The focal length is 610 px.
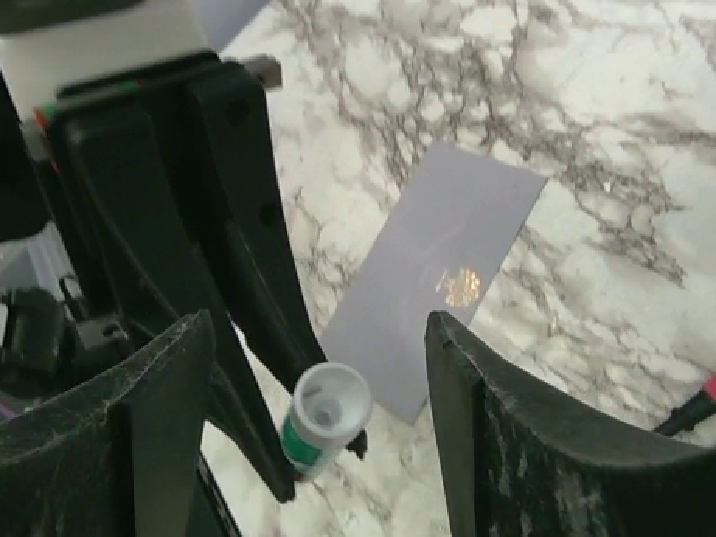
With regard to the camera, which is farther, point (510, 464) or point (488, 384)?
point (488, 384)

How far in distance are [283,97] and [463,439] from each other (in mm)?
597

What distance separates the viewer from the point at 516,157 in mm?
500

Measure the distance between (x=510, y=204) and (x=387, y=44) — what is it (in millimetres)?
229

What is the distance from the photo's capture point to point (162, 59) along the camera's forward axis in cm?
17.6

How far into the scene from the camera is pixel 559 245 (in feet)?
1.510

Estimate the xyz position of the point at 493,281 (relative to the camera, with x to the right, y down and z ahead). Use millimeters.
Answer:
(104, 10, 475)

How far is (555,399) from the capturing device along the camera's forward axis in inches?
3.54

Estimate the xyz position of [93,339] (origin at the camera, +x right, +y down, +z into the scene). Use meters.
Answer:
(-0.096, 0.026, 0.219)

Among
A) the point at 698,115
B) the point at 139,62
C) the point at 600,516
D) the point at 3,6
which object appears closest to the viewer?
the point at 600,516

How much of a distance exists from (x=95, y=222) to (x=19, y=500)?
0.122 meters

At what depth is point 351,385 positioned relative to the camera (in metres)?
0.155

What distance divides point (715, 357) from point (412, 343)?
20.8 centimetres

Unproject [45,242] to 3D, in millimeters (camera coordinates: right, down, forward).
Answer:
(-396, -32, 757)

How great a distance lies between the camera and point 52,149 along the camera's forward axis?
0.161 m

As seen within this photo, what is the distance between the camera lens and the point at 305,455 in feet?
0.558

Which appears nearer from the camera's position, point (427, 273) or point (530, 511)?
point (530, 511)

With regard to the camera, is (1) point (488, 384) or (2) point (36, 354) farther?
(2) point (36, 354)

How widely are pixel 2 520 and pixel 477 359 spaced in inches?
2.94

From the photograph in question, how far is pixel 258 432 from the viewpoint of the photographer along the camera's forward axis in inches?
7.05

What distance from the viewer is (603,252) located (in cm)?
44.5

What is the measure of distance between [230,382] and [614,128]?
1.319 ft

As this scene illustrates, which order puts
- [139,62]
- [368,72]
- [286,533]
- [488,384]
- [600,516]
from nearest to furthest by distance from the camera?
[600,516], [488,384], [139,62], [286,533], [368,72]
